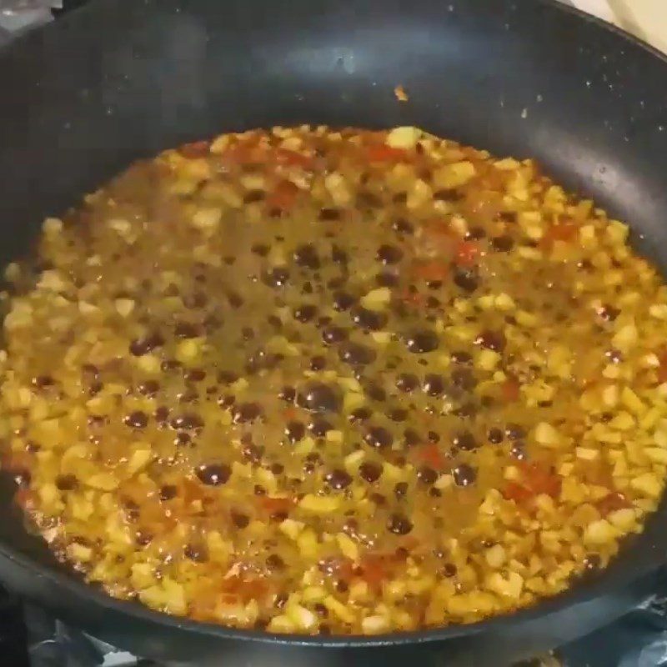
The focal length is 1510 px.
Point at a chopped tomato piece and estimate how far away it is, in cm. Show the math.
Position in the image: (533, 483)
Edge pixels: (503, 493), (558, 475)
Size in the image = √((558 - 503)² + (493 - 475)²) = 58 px
Physical size ≈ 2.1 cm
Depth = focal length · physical size / size in the image = 1510 · 2.1 / 58 = 54.7 cm
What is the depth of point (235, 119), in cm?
66.3
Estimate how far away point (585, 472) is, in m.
0.551
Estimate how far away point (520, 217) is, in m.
0.627
